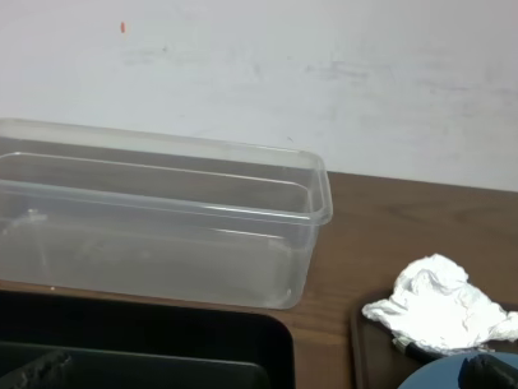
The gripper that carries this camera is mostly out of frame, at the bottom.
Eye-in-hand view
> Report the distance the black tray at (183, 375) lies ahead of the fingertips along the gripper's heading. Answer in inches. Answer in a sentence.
The fingertips would come level with the black tray at (183, 375) after a forward move of 5.5in.
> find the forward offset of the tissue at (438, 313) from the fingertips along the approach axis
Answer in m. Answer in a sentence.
In the pointing direction, the distance still to close between the jaws and the tissue at (438, 313) is 0.191m.
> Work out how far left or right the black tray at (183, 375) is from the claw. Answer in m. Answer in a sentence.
Lining my fingers up with the black tray at (183, 375) takes a sideways move of 0.059m to the left.
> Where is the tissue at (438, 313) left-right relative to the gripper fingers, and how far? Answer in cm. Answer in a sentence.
The lateral move that lines the hand up with the tissue at (438, 313) is 13.2cm to the right.
